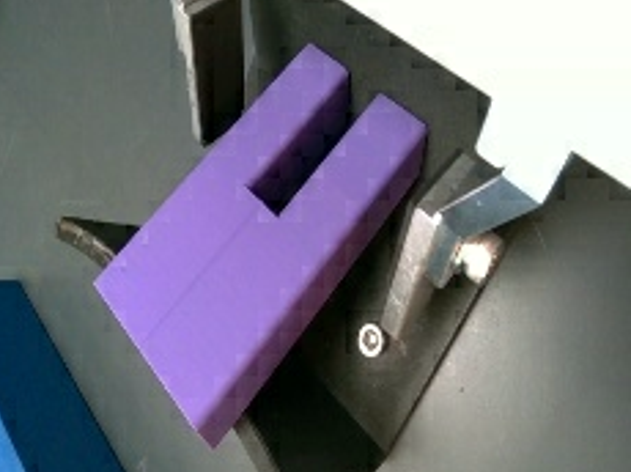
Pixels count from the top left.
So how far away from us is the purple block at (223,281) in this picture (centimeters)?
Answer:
12.7 cm
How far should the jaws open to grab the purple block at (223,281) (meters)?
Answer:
0.055 m
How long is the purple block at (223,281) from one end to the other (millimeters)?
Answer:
99 mm
